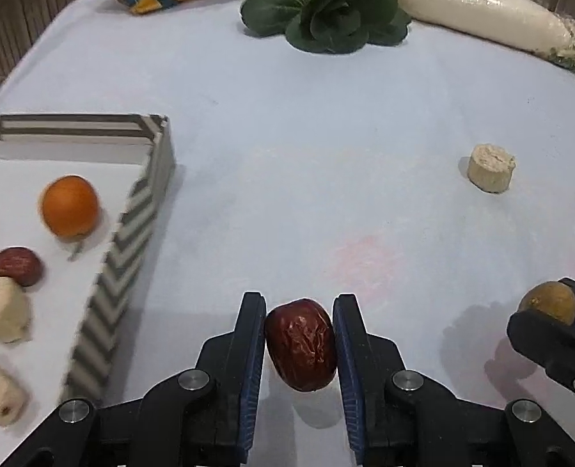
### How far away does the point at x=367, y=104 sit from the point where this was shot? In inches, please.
approximately 11.0 in

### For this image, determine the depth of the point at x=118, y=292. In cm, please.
approximately 15.3 cm

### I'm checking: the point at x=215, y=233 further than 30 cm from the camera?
no

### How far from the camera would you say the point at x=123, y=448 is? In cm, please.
approximately 6.8 cm

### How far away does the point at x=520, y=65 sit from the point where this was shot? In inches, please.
approximately 14.4 in

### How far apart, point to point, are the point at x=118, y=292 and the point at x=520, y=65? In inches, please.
approximately 17.8 in

